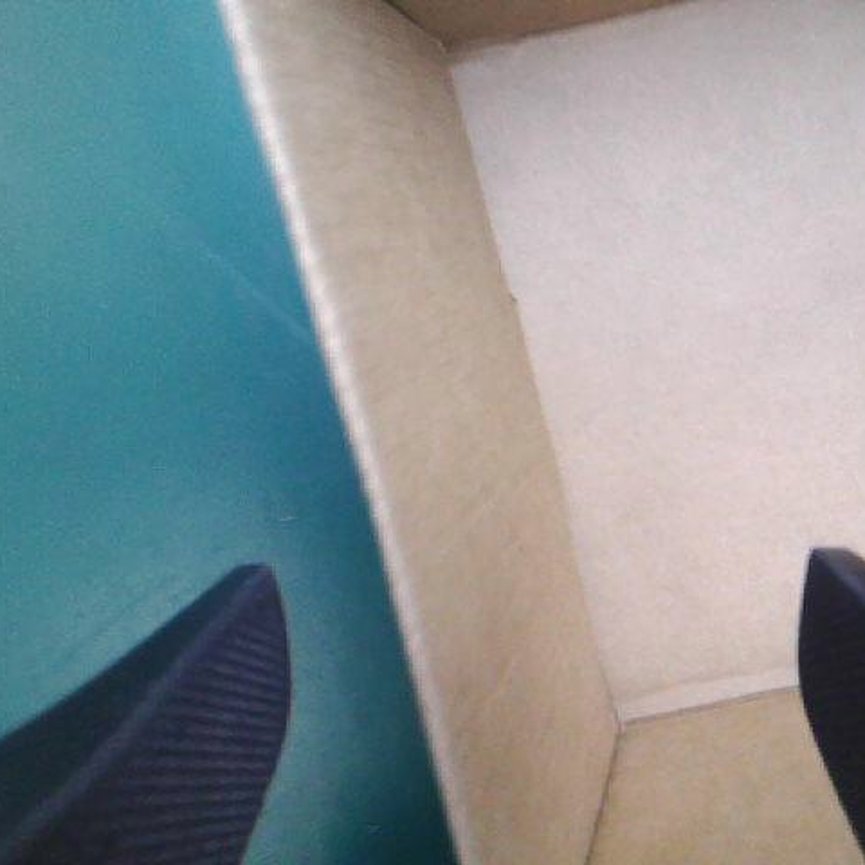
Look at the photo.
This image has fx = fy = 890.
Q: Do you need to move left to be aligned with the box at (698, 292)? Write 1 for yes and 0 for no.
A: 0
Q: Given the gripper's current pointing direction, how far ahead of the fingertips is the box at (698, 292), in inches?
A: roughly 5.5 inches
